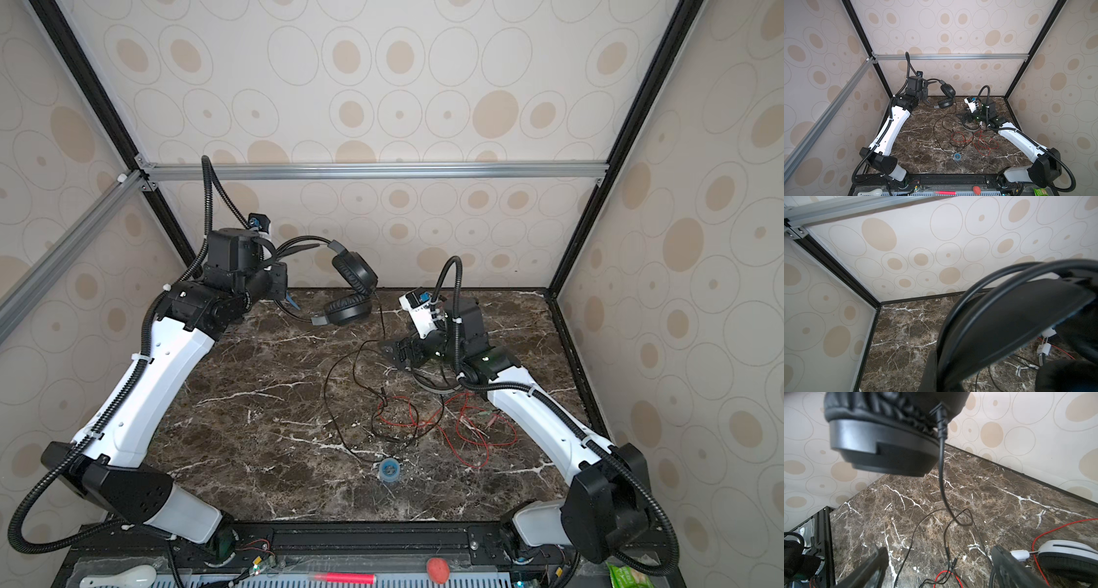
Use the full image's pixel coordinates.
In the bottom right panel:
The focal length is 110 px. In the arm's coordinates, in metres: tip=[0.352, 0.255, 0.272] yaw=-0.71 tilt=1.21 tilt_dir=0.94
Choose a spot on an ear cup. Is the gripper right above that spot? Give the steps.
Ear cup: pixel (886, 448)
Where the gripper would land: (960, 579)
Offset right in the image ≈ -0.023 m
Offset up in the image ≈ 0.047 m
Image right, in the arm's axes = (cos(yaw), sin(yaw)) = (cos(-0.71), sin(-0.71)) = (0.758, -0.652)
Image up, in the arm's axes = (-sin(yaw), cos(yaw)) = (0.652, 0.758)
Move = offset right * image right + offset up * image up = -0.023 * (0.758, -0.652) + 0.047 * (0.652, 0.758) = (0.013, 0.051) m
Target = tip + move = (0.352, 0.255) + (0.013, 0.051) = (0.365, 0.306) m
Length of the move = sqrt(0.013^2 + 0.051^2) = 0.053 m
Lined up (within 0.02 m)? 0.053 >= 0.02, so no
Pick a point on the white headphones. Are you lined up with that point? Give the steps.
White headphones: pixel (1069, 549)
Where the gripper would land: (960, 579)
Offset right in the image ≈ 0.211 m
Offset up in the image ≈ 0.029 m
Image right, in the arm's axes = (cos(yaw), sin(yaw)) = (cos(-0.71), sin(-0.71)) = (0.758, -0.652)
Image up, in the arm's axes = (-sin(yaw), cos(yaw)) = (0.652, 0.758)
Move = offset right * image right + offset up * image up = 0.211 * (0.758, -0.652) + 0.029 * (0.652, 0.758) = (0.179, -0.116) m
Target = tip + move = (0.352, 0.255) + (0.179, -0.116) = (0.531, 0.139) m
Length of the move = sqrt(0.179^2 + (-0.116)^2) = 0.213 m
Lined up (within 0.02 m)? 0.213 >= 0.02, so no
